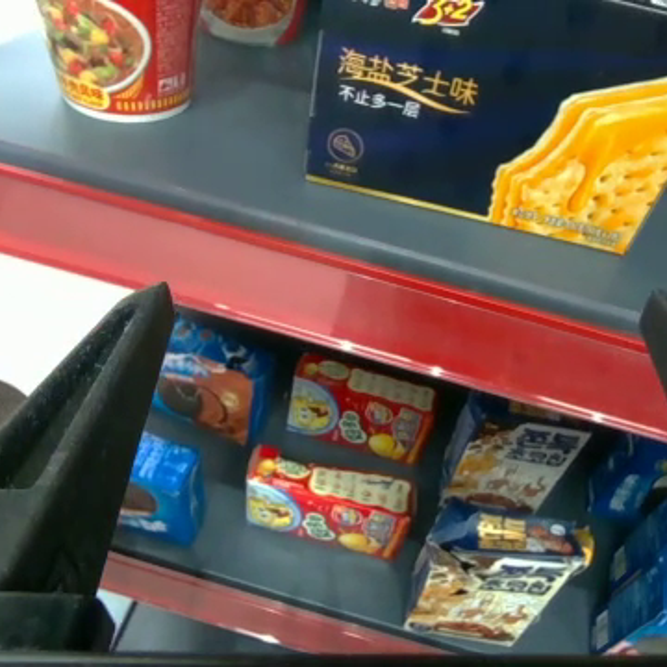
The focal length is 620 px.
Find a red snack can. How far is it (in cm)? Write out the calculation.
Location: (119, 43)
Edges: (52, 61), (193, 61)
Apparent size = 193 - 52 = 141 px
True size ~ 6.0 cm
Depth = focal length * true size / apparent size = 620 * 6.0 / 141 = 26.4 cm
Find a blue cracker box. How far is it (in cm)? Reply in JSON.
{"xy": [163, 501], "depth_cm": 49.0}
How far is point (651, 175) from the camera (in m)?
0.250
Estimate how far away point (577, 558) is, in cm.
43.4
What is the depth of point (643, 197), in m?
0.258
